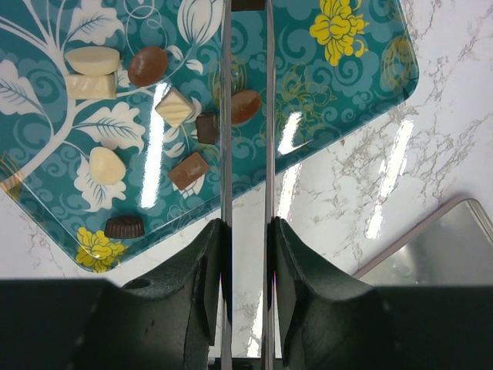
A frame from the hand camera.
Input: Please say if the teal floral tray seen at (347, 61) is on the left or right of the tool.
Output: Right, as far as I can tell.
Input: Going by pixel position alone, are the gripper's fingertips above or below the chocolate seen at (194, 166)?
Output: The gripper's fingertips appear below the chocolate seen at (194, 166) in the image.
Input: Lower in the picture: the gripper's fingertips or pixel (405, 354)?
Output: In the picture, pixel (405, 354) appears lower than the gripper's fingertips.
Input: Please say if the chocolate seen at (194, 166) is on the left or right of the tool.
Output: Left, as far as I can tell.
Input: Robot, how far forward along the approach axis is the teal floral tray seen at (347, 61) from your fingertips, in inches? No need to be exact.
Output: Still 7 inches.
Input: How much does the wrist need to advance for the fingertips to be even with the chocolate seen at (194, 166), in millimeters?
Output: Close to 109 millimeters.
